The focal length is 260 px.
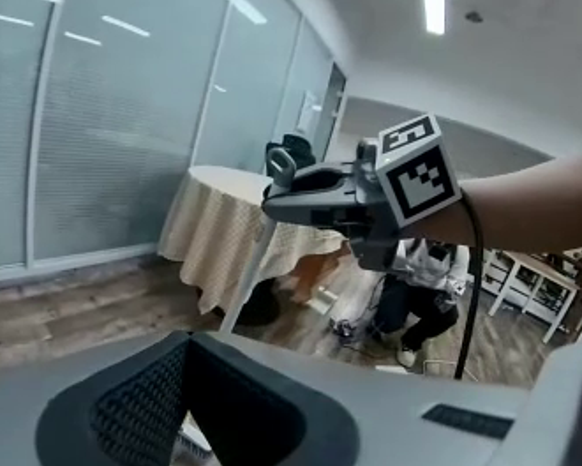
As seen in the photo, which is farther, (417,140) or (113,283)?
(113,283)

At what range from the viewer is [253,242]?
1128 millimetres

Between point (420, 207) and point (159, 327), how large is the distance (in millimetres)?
1290

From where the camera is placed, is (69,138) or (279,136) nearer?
(69,138)

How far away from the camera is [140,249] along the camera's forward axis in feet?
5.388

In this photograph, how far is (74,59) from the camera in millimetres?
769

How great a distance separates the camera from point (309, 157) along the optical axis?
7.370 feet

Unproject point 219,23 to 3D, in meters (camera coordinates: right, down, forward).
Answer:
(-0.378, -1.417, 1.455)

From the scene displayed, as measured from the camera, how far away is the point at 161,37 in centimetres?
112.7

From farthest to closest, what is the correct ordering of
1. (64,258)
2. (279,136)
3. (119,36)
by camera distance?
(279,136), (64,258), (119,36)

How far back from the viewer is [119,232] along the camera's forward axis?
1.437m

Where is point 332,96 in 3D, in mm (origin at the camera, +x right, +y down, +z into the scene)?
(738, -2057, 3978)

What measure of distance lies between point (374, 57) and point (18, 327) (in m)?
5.370

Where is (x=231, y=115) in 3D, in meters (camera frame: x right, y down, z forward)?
(-0.425, -0.933, 1.968)

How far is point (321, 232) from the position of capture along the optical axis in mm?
1159

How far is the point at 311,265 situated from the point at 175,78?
1.488 m

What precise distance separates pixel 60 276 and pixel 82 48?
4.063 feet

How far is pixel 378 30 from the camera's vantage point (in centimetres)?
394.5

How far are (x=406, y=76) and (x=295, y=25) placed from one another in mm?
2530

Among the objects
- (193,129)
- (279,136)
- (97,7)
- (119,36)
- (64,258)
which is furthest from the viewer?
(279,136)

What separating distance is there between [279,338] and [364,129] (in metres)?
4.195

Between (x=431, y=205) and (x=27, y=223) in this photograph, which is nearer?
(x=431, y=205)

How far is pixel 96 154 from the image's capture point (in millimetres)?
1082
